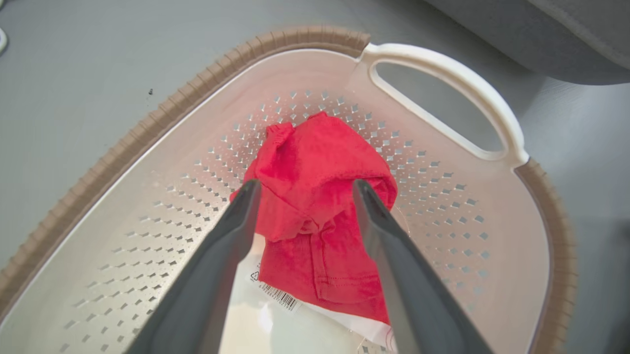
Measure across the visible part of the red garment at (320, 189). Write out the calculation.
Physical size ~ 14.0 cm
Edge pixels: (313, 303), (325, 113)
Apparent size = sqrt((325 - 313)**2 + (303 - 113)**2) = 190 px
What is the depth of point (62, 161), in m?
0.259
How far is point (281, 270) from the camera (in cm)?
18.0
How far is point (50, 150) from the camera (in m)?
0.261
